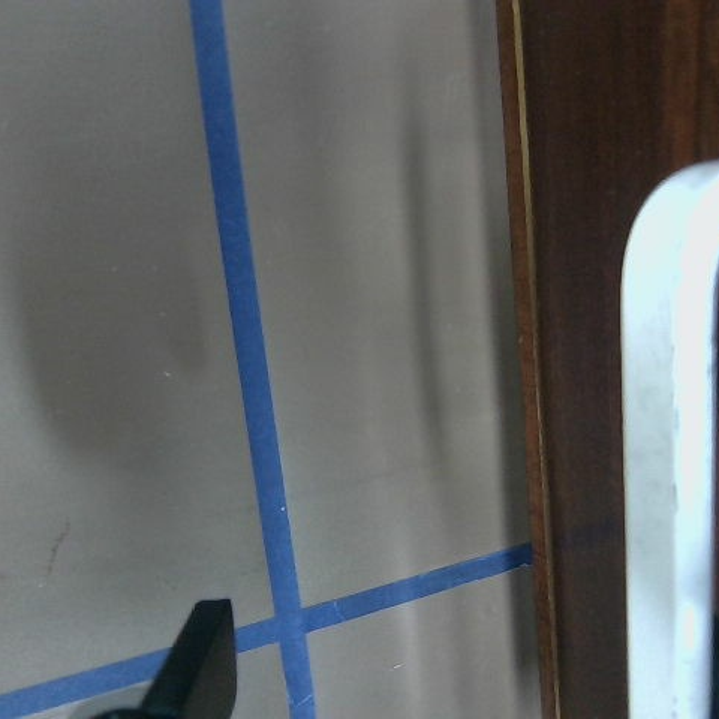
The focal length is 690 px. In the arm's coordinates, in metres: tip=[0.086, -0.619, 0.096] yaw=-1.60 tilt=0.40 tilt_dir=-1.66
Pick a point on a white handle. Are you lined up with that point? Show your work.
White handle: at (689, 216)
Spot straight below the gripper: (316, 489)
Offset right in the image ≈ 0.035 m
Offset up in the image ≈ 0.087 m
Image right, in the arm's axes = (cos(yaw), sin(yaw)) = (cos(-1.60), sin(-1.60)) = (-0.029, -1.000)
Image up, in the arm's axes = (-sin(yaw), cos(yaw)) = (1.000, -0.029)
Move = offset right × image right + offset up × image up = 0.035 × (-0.029, -1.000) + 0.087 × (1.000, -0.029) = (0.086, -0.038) m
Goal = tip + move = (0.086, -0.619) + (0.086, -0.038) = (0.172, -0.657) m
Length of the move = √(0.086² + (-0.038)²) = 0.094 m
Lined up (within 0.02 m)? 0.094 ≥ 0.02, so no
